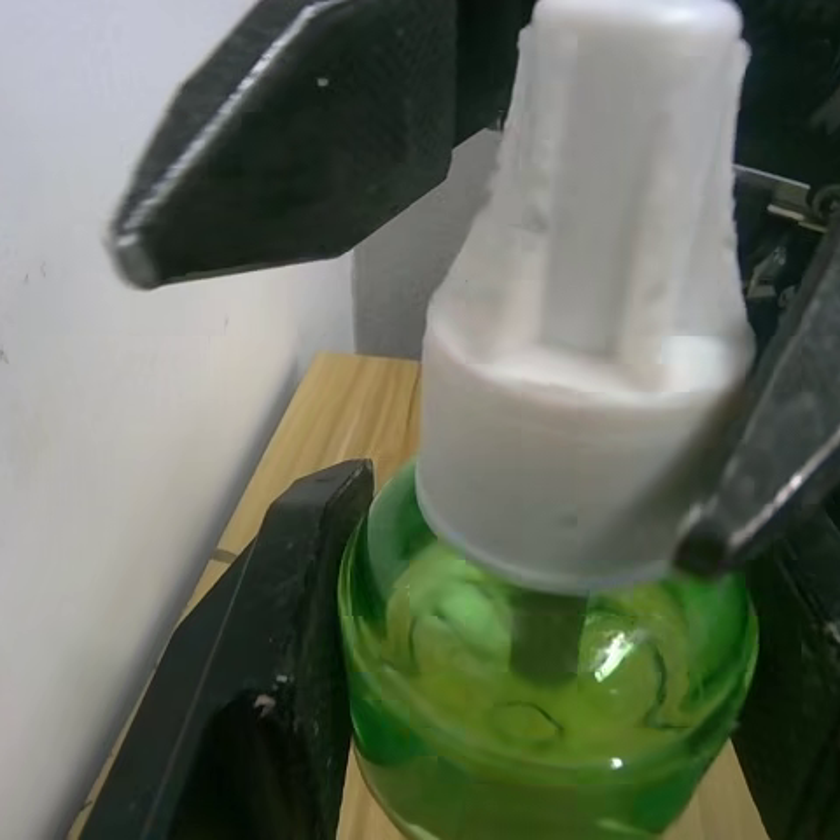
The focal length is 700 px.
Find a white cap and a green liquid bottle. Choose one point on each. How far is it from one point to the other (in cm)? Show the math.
White cap: pixel (588, 350), depth ~ 5.2 cm
Green liquid bottle: pixel (487, 742), depth ~ 6.0 cm
Gap in the image plane ~ 3.4 cm
Depth gap = 6.0 - 5.2 = 0.8 cm
Straight-line distance = sqrt(gap in the image plane**2 + depth gap**2) = sqrt(3.4**2 + 0.8**2) = 3.5 cm
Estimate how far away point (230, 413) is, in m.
0.443
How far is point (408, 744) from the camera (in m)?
0.064
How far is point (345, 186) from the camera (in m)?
0.069
